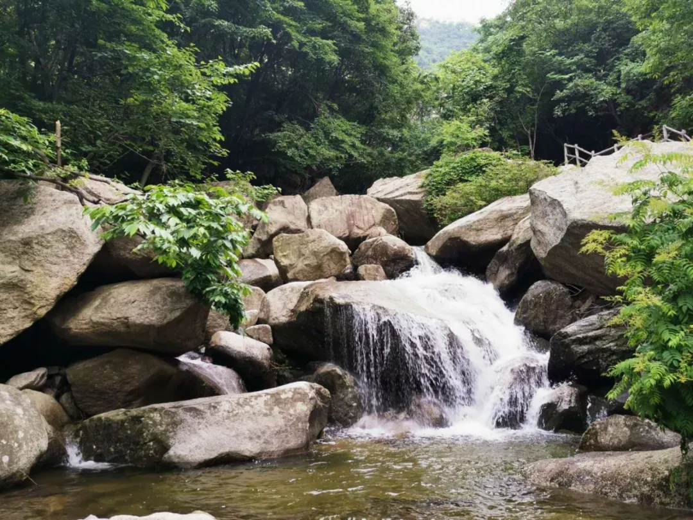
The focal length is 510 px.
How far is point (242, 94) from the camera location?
24.5 m

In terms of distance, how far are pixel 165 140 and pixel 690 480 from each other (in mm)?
13129

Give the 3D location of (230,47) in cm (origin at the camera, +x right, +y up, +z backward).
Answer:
(-521, 957, -2291)

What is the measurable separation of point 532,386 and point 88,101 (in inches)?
529

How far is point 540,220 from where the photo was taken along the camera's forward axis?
11.0 m

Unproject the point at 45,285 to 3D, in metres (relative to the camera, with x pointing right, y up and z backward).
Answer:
(-4.60, -0.39, -7.79)

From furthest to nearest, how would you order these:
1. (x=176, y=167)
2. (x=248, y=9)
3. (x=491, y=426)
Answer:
1. (x=248, y=9)
2. (x=176, y=167)
3. (x=491, y=426)

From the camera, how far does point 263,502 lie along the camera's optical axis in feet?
17.4

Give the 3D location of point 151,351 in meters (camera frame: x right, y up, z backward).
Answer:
(-3.37, -1.58, -8.77)

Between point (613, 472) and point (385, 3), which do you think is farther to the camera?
point (385, 3)

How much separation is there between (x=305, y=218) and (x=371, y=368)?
9099 millimetres

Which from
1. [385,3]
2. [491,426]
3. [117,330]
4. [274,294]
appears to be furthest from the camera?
[385,3]

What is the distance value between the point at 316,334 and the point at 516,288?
595cm

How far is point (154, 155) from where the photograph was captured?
48.4ft

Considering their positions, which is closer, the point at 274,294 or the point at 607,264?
the point at 607,264

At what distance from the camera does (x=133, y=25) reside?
13.8 meters

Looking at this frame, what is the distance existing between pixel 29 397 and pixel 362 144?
20.2 meters

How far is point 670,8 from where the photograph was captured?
1580 cm

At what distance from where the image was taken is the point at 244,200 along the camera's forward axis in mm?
8398

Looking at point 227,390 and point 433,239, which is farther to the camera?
point 433,239

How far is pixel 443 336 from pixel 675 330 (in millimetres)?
6702

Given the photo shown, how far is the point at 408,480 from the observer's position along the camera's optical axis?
6027 millimetres

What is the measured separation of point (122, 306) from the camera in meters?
8.12
